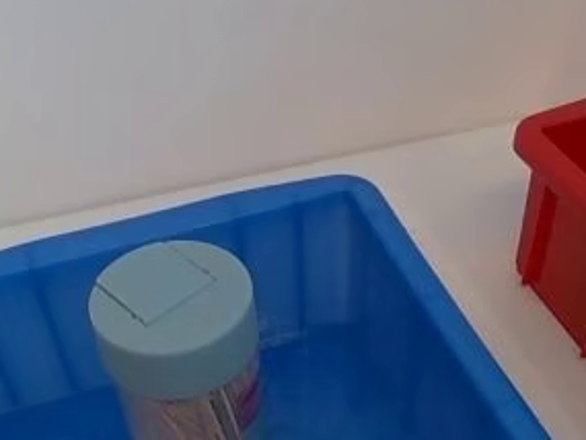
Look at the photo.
**Which has the larger depth value, the point at (500, 430) or the point at (527, 87)?
[A] the point at (527, 87) [B] the point at (500, 430)**
A

**Which object, the point at (93, 243) or the point at (414, 186), has more distance to the camera?
[A] the point at (414, 186) [B] the point at (93, 243)**
A

**From the camera's viewpoint, is the point at (399, 299) closer in than the point at (231, 140)?
[A] No [B] Yes**
B

**How much distance separates the camera from the point at (525, 27)?
[A] 3.3 inches [B] 17.0 inches [C] 9.9 inches [D] 5.8 inches**
B

**I want to know how far the point at (525, 27) is from the point at (527, 87).
[A] 2.5 inches [B] 1.5 inches [C] 0.9 inches**
B

